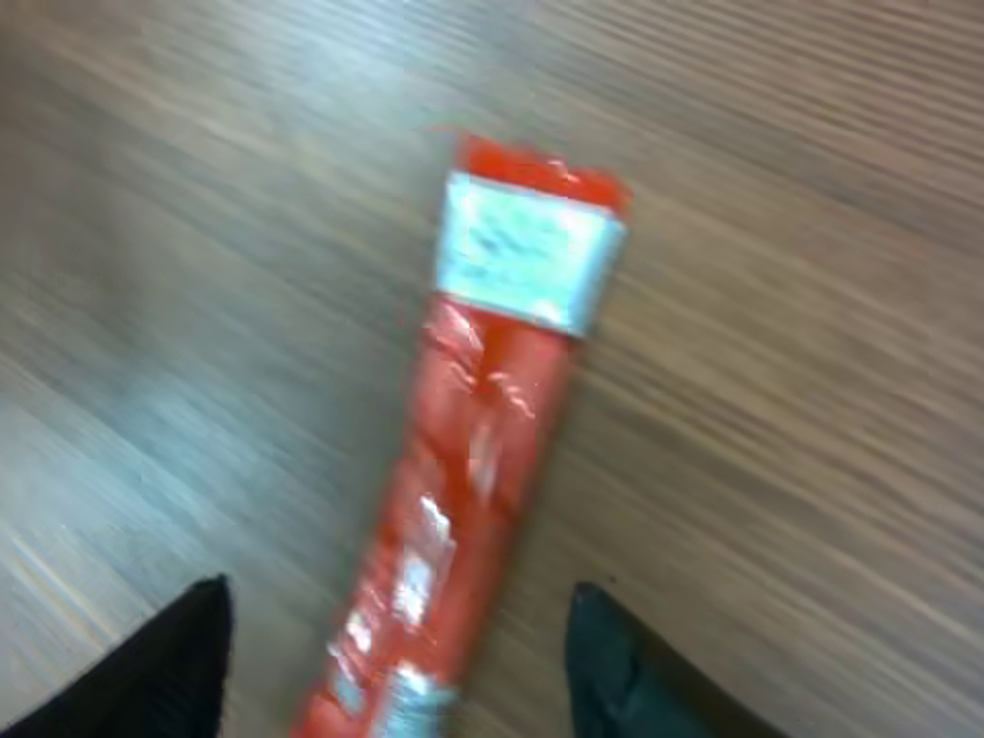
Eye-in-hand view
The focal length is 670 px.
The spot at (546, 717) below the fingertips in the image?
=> Yes.
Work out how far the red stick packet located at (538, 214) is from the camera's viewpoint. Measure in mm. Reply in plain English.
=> I'd estimate 141 millimetres.
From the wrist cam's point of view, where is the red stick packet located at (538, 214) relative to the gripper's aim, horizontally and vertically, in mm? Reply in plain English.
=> That's 29 millimetres to the right and 42 millimetres up.
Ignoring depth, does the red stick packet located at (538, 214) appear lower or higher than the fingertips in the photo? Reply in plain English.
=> In the photo, the red stick packet located at (538, 214) appears higher than the fingertips.
